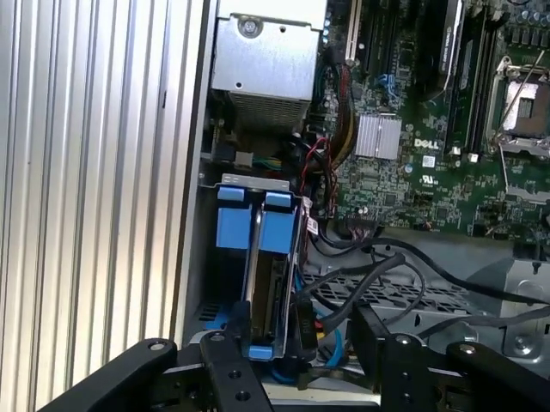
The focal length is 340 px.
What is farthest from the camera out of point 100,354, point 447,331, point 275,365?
point 100,354

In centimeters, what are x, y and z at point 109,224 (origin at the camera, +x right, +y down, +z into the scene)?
(-18.1, 1.5, 37.3)

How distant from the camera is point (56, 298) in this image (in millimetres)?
373

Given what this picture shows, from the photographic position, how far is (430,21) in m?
0.331

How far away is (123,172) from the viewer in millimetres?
371

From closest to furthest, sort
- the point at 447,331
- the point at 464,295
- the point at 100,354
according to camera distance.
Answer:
the point at 447,331
the point at 464,295
the point at 100,354

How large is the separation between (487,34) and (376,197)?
0.201m

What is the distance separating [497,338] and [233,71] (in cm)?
30.8

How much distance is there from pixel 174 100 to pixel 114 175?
4.11 inches

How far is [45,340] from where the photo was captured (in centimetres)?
37.4

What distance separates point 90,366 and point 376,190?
0.371 meters

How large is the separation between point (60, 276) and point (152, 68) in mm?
251

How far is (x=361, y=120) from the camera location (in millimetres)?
351

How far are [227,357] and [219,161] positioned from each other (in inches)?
6.62

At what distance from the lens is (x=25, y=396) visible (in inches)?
14.84

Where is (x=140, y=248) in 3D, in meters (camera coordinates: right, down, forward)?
(-0.148, 0.042, 0.376)

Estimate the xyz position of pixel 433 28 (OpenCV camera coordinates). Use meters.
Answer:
(0.150, -0.172, 0.317)

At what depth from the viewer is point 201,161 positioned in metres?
0.222

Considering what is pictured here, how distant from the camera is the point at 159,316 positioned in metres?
0.380

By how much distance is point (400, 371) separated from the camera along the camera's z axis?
0.094 metres

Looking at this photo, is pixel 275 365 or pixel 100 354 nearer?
pixel 275 365

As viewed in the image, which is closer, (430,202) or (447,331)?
(447,331)
